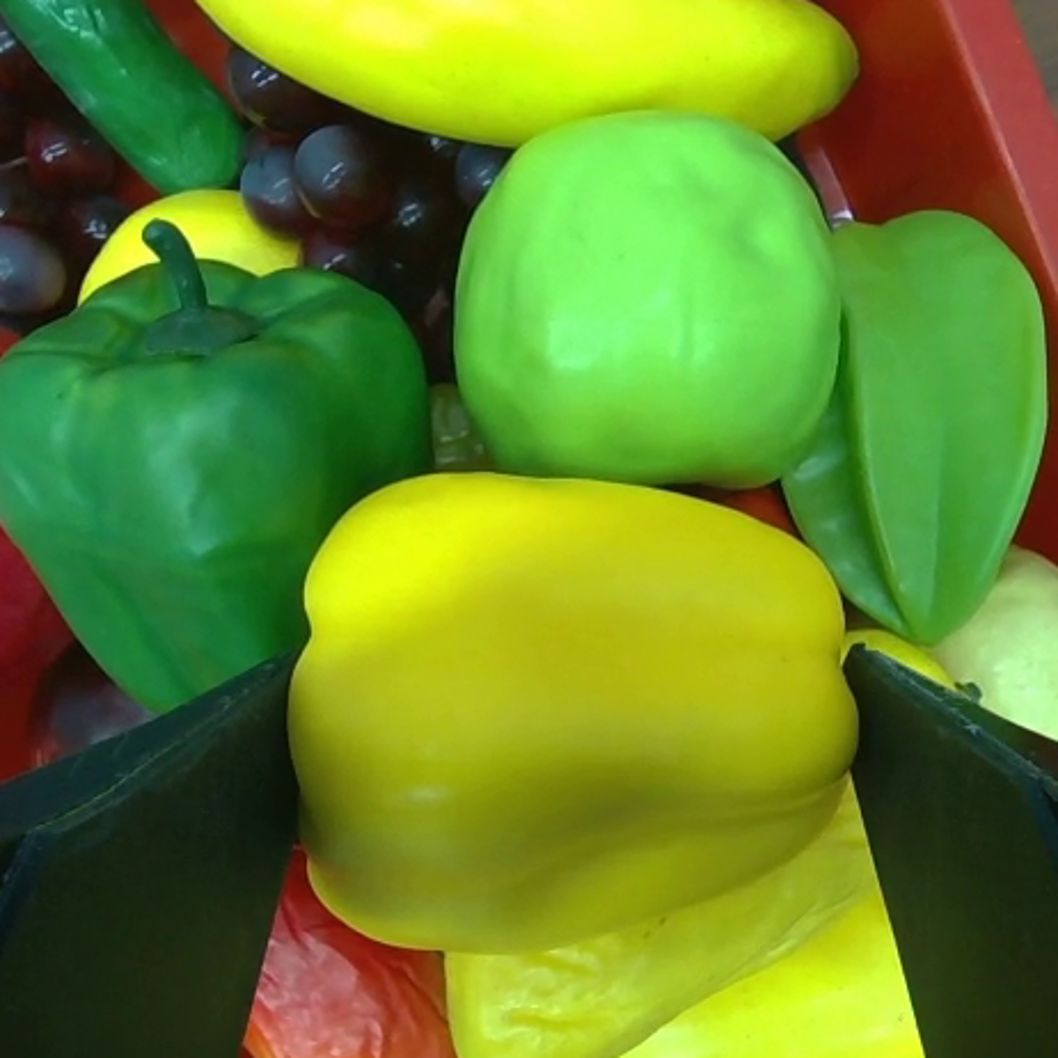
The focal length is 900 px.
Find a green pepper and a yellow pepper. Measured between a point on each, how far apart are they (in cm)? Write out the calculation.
Green pepper: at (179, 456), depth ≈ 14.1 cm
Yellow pepper: at (569, 685), depth ≈ 11.9 cm
Offset in the image plane ≈ 7.0 cm
Depth offset = 14.1 - 11.9 = 2.2 cm
Total distance = sqrt(offset in the image plane^2 + depth offset^2) = sqrt(7.0^2 + 2.2^2) = 7.3 cm
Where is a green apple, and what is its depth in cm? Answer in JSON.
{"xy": [649, 296], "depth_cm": 14.8}
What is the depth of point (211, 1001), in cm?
10.6
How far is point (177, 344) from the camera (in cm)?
14.9
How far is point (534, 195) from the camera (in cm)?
15.6
